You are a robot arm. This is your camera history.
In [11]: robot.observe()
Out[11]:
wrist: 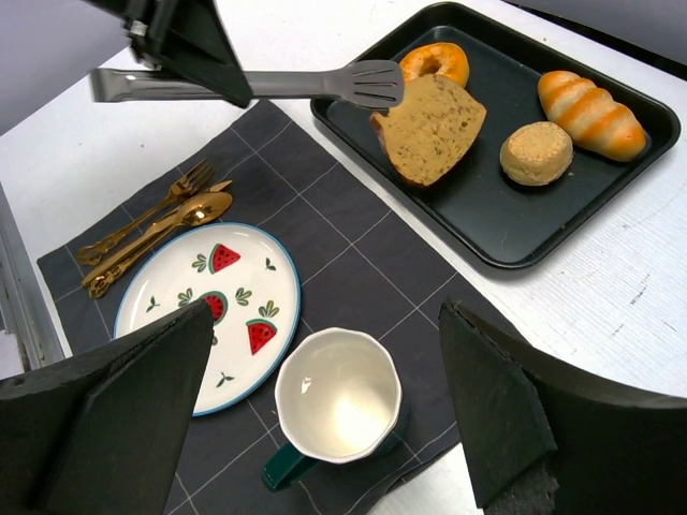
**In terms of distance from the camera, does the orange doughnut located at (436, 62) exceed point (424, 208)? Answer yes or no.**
Yes

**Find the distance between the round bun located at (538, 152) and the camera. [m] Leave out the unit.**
0.395

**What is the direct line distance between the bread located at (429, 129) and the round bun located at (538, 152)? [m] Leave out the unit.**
0.104

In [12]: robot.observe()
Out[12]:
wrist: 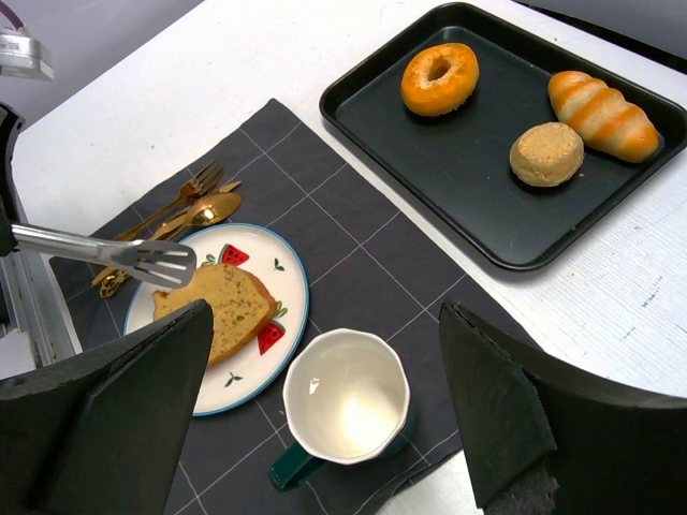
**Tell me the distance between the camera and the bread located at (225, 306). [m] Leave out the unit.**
0.412

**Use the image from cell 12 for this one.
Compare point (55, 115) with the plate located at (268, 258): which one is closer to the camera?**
plate located at (268, 258)

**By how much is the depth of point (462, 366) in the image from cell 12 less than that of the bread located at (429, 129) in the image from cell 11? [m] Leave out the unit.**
0.285

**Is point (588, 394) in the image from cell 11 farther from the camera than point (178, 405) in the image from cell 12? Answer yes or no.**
No

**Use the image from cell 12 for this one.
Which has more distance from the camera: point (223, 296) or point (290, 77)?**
point (290, 77)

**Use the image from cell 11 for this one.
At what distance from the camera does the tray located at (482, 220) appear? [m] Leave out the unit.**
0.419

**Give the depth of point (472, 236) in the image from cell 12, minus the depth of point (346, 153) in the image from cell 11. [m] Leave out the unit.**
-0.085

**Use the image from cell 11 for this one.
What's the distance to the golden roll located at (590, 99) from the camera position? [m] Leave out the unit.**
0.408

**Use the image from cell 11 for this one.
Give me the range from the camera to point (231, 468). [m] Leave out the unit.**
0.368

